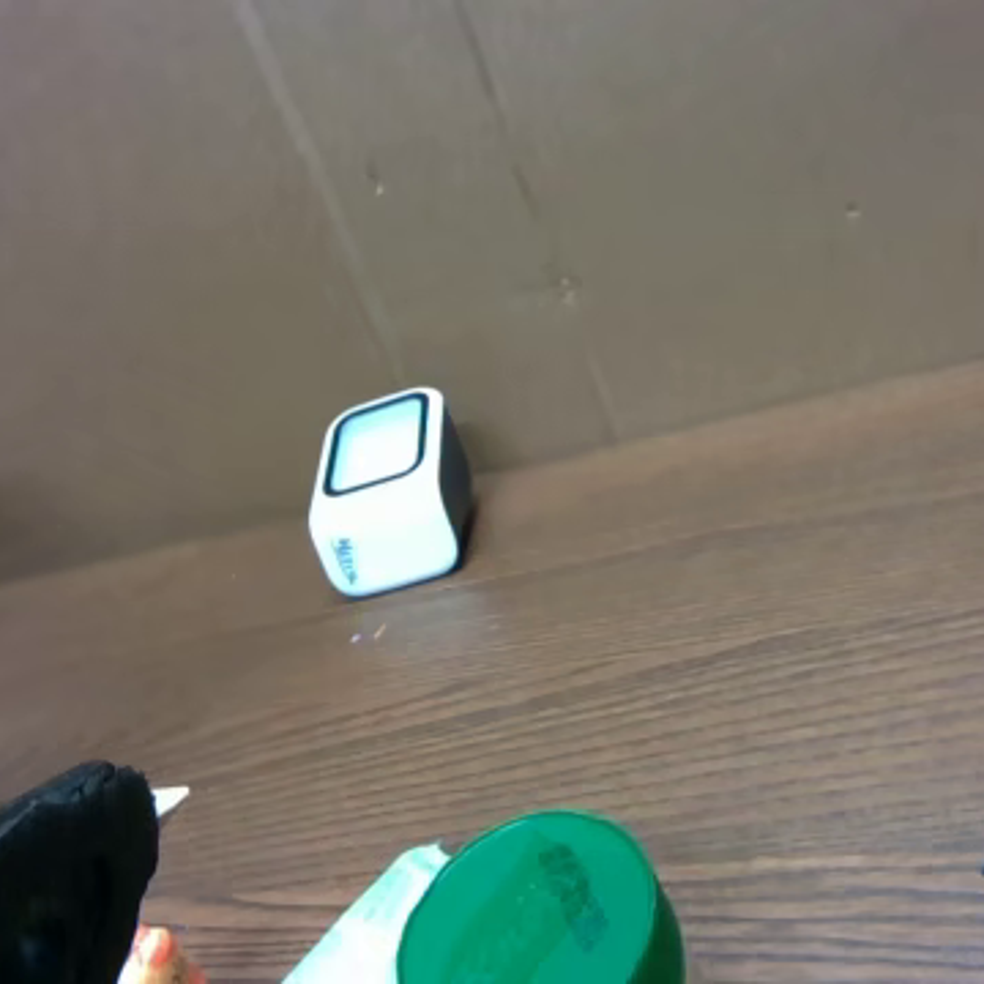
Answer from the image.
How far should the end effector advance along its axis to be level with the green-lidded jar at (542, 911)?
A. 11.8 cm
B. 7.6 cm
B
